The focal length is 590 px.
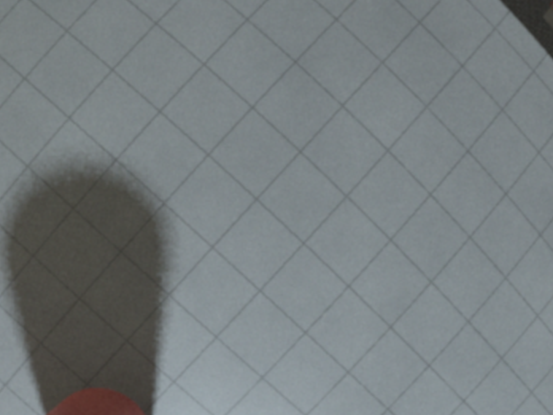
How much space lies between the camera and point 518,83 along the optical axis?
0.308 m

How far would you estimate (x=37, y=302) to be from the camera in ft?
0.916

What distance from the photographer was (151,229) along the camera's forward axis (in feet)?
0.937

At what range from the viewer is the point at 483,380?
0.310 metres

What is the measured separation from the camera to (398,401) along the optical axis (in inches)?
11.96
